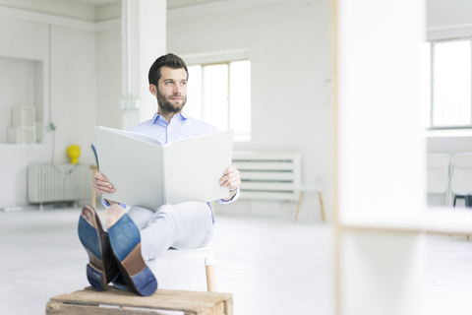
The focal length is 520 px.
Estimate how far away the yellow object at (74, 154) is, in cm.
813.3
